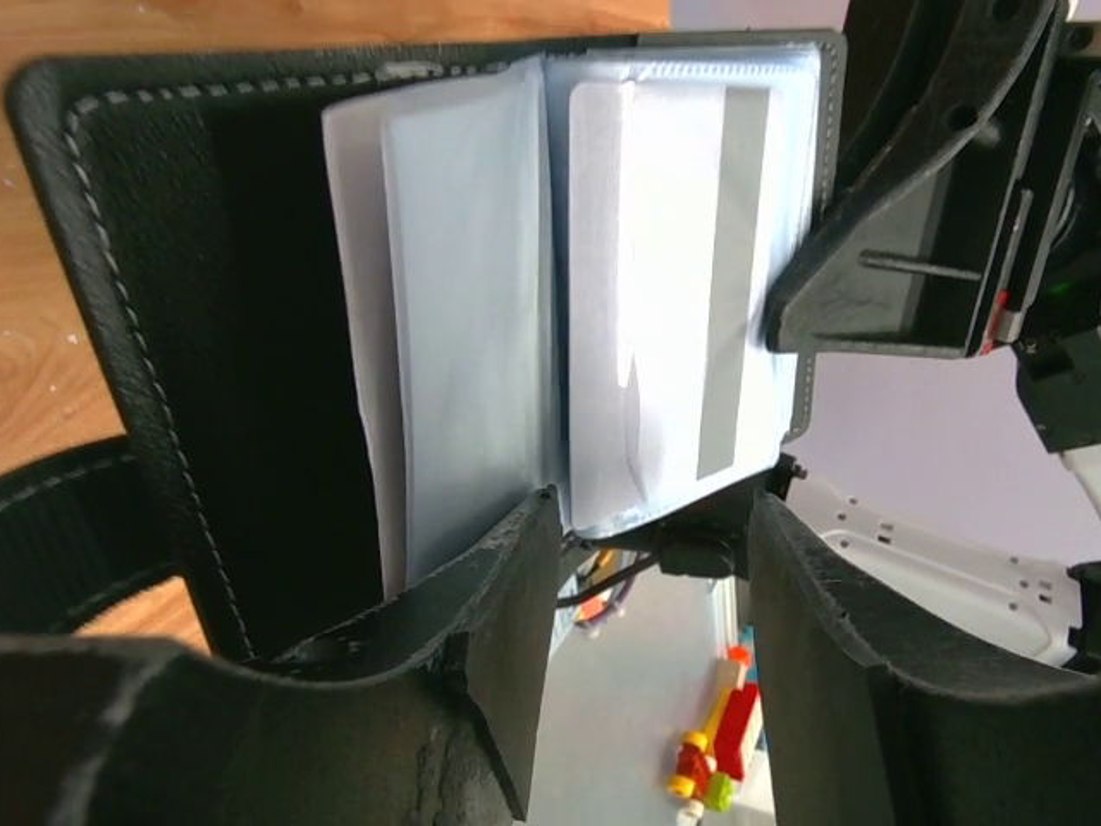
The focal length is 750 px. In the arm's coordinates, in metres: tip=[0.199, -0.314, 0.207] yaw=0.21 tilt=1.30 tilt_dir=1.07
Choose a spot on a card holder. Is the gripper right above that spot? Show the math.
Card holder: at (169, 141)
Where the gripper would land: (609, 503)
Offset right in the image ≈ -0.080 m
Offset up in the image ≈ 0.053 m
Image right, in the arm's axes = (cos(yaw), sin(yaw)) = (cos(0.21), sin(0.21)) = (0.978, 0.208)
Image up, in the arm's axes = (-sin(yaw), cos(yaw)) = (-0.208, 0.978)
Move = offset right × image right + offset up × image up = -0.080 × (0.978, 0.208) + 0.053 × (-0.208, 0.978) = (-0.089, 0.035) m
Goal = tip + move = (0.199, -0.314) + (-0.089, 0.035) = (0.110, -0.279) m
Length of the move = √((-0.089)² + 0.035²) = 0.096 m
Lined up (within 0.02 m)? 0.096 ≥ 0.02, so no
